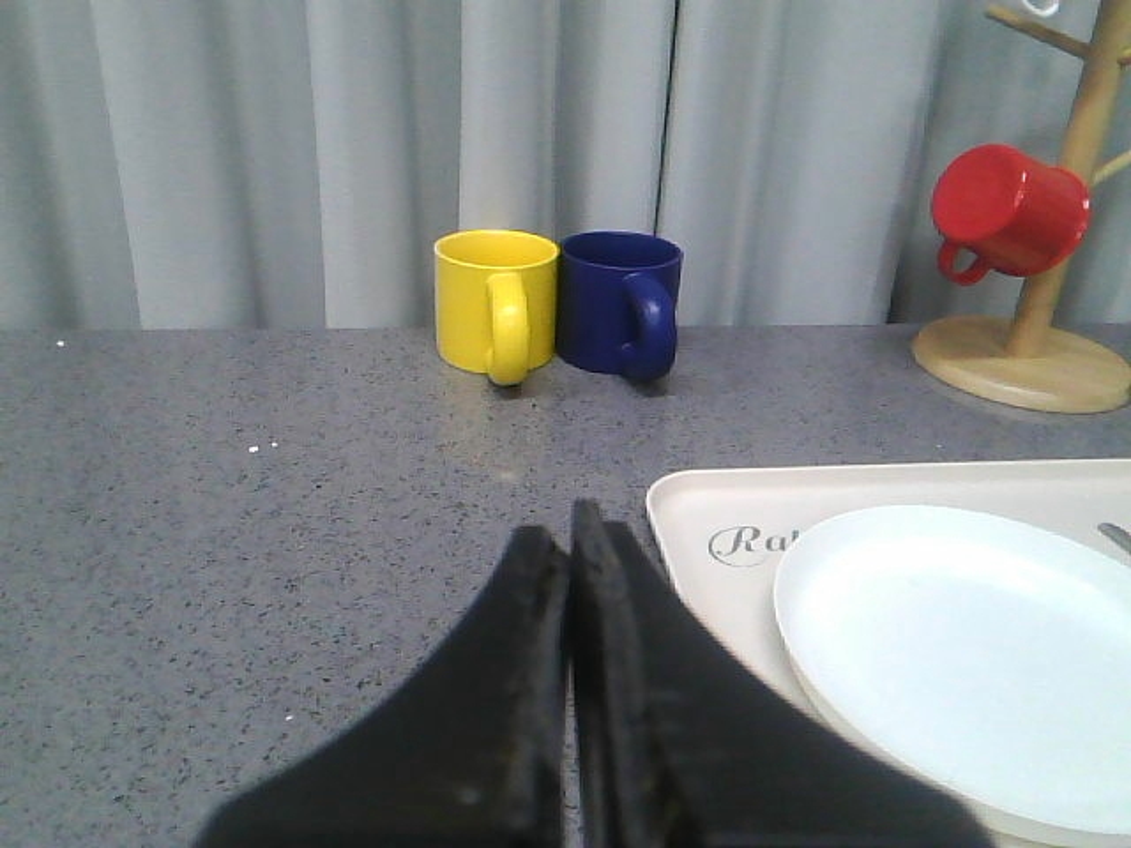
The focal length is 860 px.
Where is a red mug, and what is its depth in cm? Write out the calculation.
Position in the image: (1008, 207)
Endpoints: (1003, 146), (1019, 275)
Size in the image = sqrt((1019 - 1003)^2 + (275 - 146)^2) = 130 px
Real size ≈ 8.6 cm
Depth = focal length * real size / size in the image = 860 * 8.6 / 130 = 56.9 cm
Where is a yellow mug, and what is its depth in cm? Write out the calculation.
Position in the image: (497, 274)
Endpoints: (437, 307), (554, 307)
Size in the image = 554 - 437 = 117 px
Real size ≈ 8.2 cm
Depth = focal length * real size / size in the image = 860 * 8.2 / 117 = 60.3 cm
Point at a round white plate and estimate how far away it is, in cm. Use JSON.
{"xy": [956, 636], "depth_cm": 38.5}
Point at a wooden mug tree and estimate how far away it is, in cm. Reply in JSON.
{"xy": [1027, 363], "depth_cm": 63.4}
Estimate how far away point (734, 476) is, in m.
0.484
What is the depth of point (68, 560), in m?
0.413
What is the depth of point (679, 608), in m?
0.093
